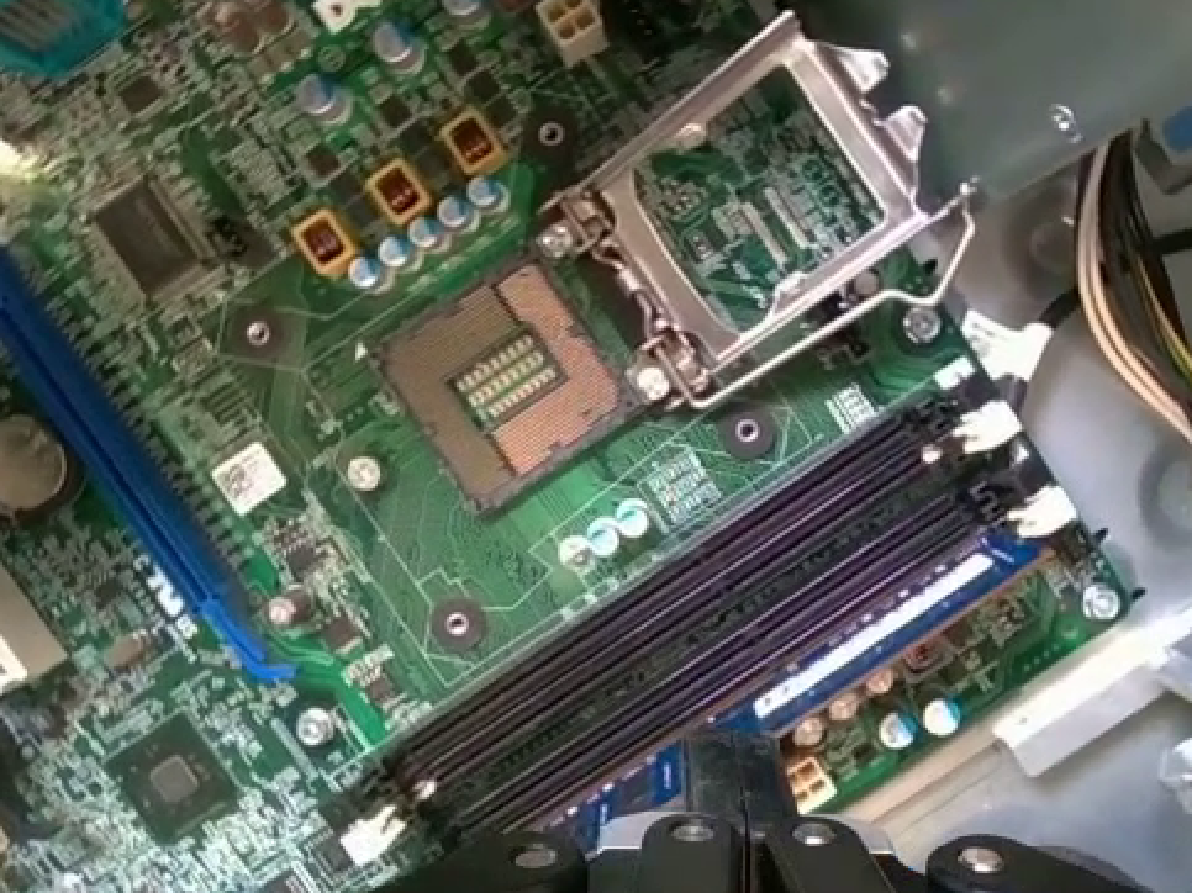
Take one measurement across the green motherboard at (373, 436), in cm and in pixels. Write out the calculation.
Actual size ~ 15.8 cm
Endpoints: (51, 82), (552, 633)
Apparent size = sqrt((552 - 51)**2 + (633 - 82)**2) = 745 px
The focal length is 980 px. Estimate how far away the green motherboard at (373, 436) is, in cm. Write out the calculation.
Depth = focal length * actual size / apparent size = 980 * 15.8 / 745 = 20.8 cm
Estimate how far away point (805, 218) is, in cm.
20.7
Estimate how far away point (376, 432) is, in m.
0.209
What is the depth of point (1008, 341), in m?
0.214
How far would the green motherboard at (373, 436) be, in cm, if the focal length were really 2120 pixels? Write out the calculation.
Depth = focal length * actual size / apparent size = 2120 * 15.8 / 745 = 45.0 cm
